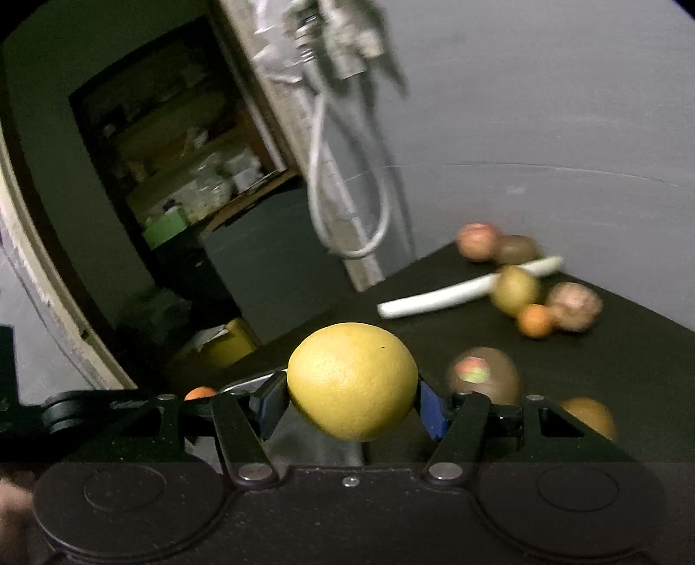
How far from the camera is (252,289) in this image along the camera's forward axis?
3.660ft

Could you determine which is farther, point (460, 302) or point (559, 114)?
point (460, 302)

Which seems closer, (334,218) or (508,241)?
(508,241)

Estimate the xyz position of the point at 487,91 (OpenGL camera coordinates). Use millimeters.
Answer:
(168, 257, -316)

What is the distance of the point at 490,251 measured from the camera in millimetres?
439

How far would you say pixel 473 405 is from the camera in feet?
0.29

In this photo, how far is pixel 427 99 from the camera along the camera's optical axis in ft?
1.40

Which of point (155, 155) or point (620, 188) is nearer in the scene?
point (620, 188)

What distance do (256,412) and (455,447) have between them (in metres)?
0.07

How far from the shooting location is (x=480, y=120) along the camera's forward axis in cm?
35.9

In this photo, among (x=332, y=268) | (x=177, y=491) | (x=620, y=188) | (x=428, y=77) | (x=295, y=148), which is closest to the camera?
(x=177, y=491)

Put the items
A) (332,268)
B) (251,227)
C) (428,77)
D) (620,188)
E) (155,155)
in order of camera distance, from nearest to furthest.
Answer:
(620,188)
(428,77)
(251,227)
(332,268)
(155,155)

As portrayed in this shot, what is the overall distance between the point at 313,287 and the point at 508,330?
0.92 m

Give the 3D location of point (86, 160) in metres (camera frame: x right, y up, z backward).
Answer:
(-1.556, 0.821, -1.306)

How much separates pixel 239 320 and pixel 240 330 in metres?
0.06

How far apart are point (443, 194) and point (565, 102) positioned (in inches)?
12.34

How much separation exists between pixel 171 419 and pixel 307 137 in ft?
2.34

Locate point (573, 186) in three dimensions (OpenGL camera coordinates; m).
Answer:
(0.246, 0.125, -0.283)

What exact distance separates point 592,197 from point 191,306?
1.69 m

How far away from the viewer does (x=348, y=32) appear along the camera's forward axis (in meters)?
0.38

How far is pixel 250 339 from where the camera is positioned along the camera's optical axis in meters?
1.73

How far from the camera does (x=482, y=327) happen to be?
37.1 centimetres

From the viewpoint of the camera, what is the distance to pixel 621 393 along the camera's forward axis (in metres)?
0.21
